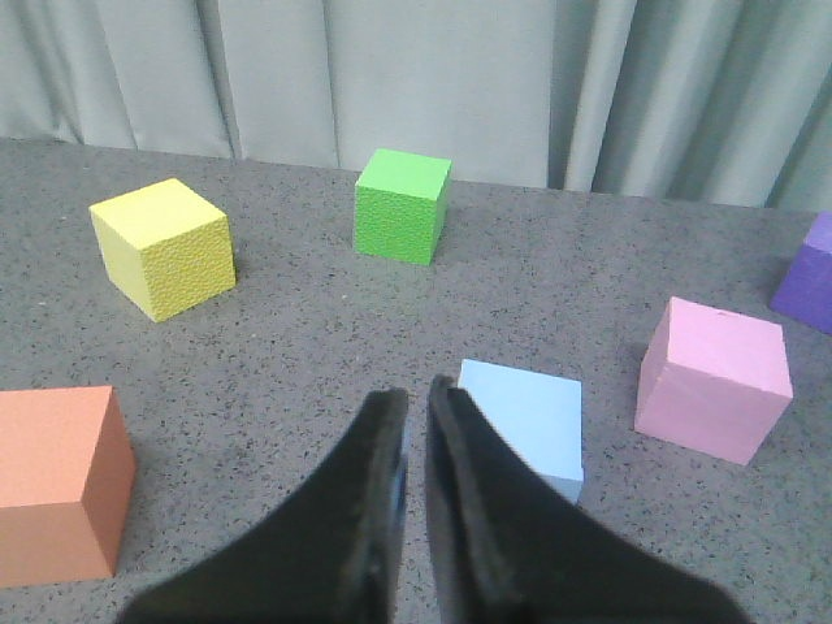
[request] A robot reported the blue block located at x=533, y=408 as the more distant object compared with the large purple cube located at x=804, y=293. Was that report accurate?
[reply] No
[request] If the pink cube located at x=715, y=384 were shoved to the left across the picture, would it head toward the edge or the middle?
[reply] The middle
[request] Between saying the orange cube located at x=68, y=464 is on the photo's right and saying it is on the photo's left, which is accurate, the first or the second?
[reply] The second
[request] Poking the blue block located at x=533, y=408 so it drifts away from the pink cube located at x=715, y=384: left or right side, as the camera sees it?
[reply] Right
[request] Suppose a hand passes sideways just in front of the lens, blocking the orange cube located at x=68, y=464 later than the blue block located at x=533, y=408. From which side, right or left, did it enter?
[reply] Right
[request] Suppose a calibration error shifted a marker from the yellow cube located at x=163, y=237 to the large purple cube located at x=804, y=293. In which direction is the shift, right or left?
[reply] Right
